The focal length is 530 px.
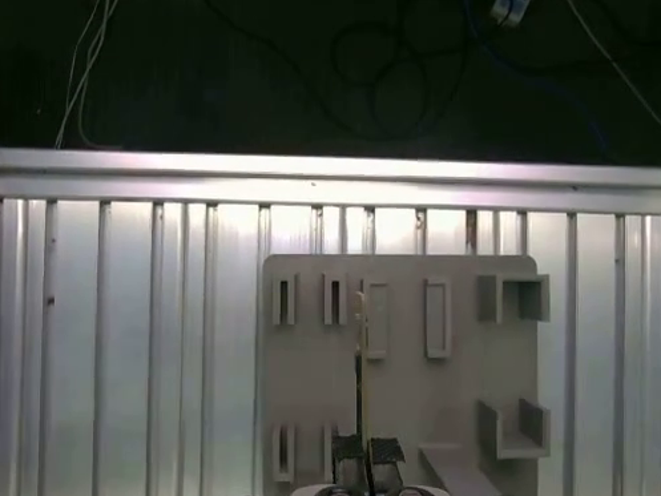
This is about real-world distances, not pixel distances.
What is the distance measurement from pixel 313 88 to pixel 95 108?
50.8 centimetres

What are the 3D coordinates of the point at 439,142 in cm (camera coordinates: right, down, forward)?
(25.9, -24.9, 125.8)

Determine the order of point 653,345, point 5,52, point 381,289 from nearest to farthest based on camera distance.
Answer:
point 381,289
point 653,345
point 5,52

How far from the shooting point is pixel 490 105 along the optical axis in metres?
1.268

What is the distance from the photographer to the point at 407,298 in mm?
394

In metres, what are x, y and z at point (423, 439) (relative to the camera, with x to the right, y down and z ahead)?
(0.070, 0.143, 0.391)

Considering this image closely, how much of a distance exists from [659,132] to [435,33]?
1.971 feet

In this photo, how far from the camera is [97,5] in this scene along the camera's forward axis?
1.238 m

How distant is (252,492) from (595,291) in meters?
0.306

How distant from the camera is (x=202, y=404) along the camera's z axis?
0.394 meters

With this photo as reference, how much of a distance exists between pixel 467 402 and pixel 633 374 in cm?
13.7

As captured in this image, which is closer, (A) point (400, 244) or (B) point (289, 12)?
(A) point (400, 244)

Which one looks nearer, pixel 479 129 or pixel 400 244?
pixel 400 244

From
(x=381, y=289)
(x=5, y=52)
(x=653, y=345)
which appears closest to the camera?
(x=381, y=289)

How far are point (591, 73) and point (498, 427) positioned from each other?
1200mm

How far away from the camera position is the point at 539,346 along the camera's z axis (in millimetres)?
403

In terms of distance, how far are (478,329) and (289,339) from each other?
14.2 centimetres

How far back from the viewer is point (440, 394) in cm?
39.2

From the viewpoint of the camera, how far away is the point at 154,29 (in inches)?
48.79

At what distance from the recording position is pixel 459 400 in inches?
15.46

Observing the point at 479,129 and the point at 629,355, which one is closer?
the point at 629,355

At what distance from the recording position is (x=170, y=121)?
122.5 cm

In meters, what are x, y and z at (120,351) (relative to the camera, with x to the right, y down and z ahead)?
(-0.156, 0.077, 0.389)
